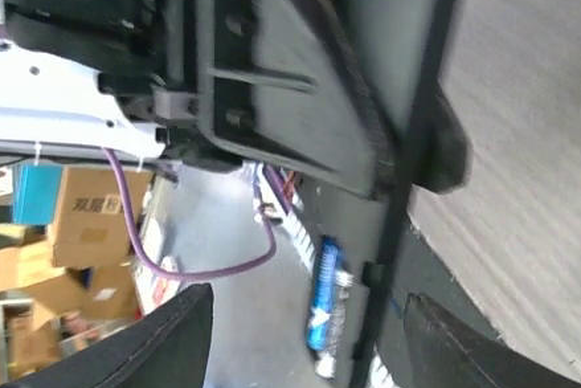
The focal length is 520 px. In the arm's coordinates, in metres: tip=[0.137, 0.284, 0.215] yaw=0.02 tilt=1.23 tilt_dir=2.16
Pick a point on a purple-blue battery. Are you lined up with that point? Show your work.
Purple-blue battery: pixel (326, 294)
Going straight down, the gripper lands at: (343, 295)
Error right in the image ≈ -0.011 m
Error up in the image ≈ 0.000 m
Image right, in the arm's axes = (cos(yaw), sin(yaw)) = (cos(0.02), sin(0.02)) = (1.000, 0.020)
Image up, in the arm's axes = (-sin(yaw), cos(yaw)) = (-0.020, 1.000)
Move = error right × image right + error up × image up = -0.011 × (1.000, 0.020) + 0.000 × (-0.020, 1.000) = (-0.011, 0.000) m
Target = tip + move = (0.137, 0.284) + (-0.011, 0.000) = (0.126, 0.284) m
Length of the move = √((-0.011)² + 0.000²) = 0.011 m
Lined up (within 0.02 m)? 0.011 < 0.02, so yes
